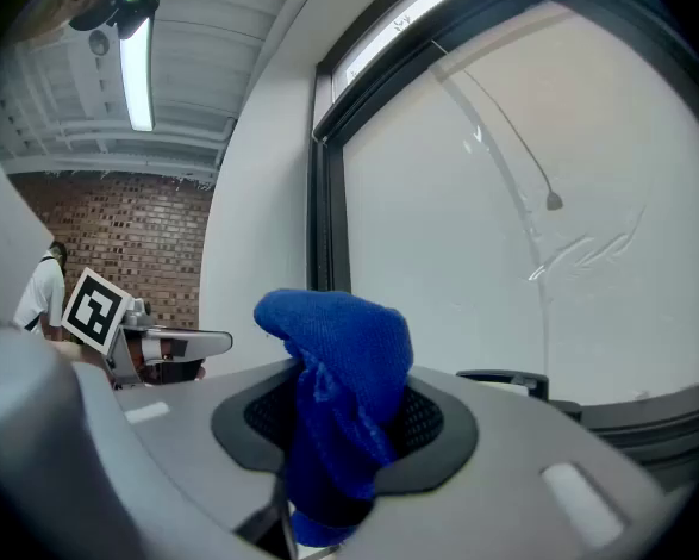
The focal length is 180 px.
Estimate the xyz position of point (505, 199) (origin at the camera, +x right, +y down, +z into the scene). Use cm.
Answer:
(23.6, -11.9, 20.8)

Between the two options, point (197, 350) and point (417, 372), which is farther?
point (197, 350)

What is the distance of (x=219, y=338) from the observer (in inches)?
6.87

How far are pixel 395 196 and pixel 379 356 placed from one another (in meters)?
0.393

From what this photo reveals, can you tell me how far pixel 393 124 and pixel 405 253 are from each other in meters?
0.358

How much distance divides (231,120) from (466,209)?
2.086 m

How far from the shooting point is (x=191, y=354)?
0.478ft

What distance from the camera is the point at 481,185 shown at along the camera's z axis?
235 mm

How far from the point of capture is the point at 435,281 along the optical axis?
30.6 centimetres

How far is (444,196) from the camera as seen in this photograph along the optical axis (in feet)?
0.951

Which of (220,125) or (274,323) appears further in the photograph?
(220,125)

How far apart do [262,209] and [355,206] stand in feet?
0.880

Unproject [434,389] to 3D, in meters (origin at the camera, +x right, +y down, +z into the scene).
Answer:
(0.035, 0.045, 0.065)

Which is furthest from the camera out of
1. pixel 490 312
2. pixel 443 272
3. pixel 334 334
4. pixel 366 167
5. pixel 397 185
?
pixel 366 167

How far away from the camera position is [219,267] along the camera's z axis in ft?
1.246

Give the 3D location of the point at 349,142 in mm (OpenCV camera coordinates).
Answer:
(2, -479, 534)

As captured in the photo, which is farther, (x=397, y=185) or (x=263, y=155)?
(x=263, y=155)

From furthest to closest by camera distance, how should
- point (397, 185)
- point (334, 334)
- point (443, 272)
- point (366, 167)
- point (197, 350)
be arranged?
point (366, 167)
point (397, 185)
point (443, 272)
point (197, 350)
point (334, 334)

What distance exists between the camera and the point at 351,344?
73 millimetres

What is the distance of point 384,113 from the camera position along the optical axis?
404 mm

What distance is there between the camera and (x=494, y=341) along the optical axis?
0.219 m

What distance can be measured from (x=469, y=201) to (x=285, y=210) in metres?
0.473

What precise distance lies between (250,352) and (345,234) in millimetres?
405
